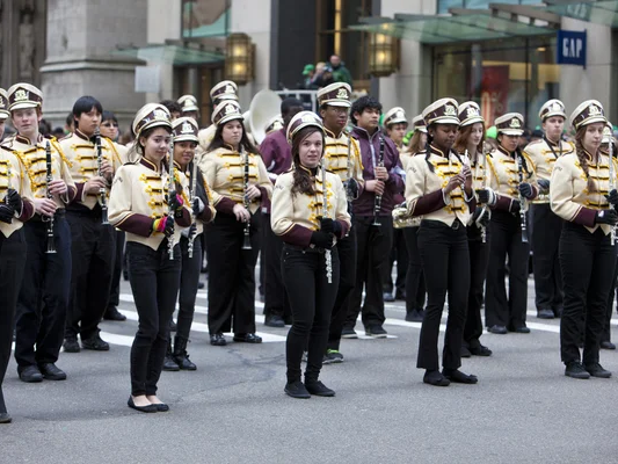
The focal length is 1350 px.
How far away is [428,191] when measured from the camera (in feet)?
34.0

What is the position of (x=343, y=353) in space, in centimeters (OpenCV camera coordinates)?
(31, 107, 1185)

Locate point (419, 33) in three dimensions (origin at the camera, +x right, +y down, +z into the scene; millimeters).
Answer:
(2173, -3924, 26549)

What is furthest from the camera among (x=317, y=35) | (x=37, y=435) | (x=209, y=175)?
(x=317, y=35)

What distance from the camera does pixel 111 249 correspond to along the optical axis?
472 inches

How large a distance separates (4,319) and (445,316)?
6.78 m

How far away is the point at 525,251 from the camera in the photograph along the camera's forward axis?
13510 millimetres

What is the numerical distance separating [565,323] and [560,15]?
13.5 metres

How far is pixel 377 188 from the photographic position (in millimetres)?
12449

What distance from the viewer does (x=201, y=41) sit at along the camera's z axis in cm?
3339

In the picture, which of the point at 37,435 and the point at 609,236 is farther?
the point at 609,236

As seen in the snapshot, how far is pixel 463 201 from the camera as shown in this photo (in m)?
10.4

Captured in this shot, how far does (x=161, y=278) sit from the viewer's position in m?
9.24

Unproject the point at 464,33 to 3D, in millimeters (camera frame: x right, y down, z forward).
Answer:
(3012, -3854, 26075)

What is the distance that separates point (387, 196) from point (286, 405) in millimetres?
4080

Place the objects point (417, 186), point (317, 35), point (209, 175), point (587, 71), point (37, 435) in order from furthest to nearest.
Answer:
point (317, 35)
point (587, 71)
point (209, 175)
point (417, 186)
point (37, 435)

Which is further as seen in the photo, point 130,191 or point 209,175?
point 209,175

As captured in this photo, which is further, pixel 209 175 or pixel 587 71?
pixel 587 71

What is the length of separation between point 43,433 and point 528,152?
7211 mm

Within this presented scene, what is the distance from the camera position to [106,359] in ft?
37.9

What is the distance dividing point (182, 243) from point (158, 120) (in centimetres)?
135

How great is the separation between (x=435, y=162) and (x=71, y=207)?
3.38 m

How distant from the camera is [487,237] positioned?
37.8 ft
